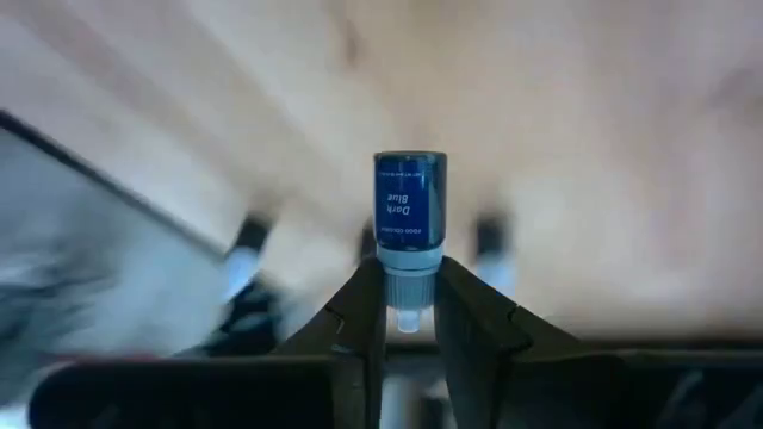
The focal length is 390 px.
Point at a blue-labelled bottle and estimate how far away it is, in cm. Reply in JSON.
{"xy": [409, 172], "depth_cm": 8.4}
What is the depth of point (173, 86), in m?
0.159
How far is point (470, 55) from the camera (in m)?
0.125
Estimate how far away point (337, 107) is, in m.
0.153
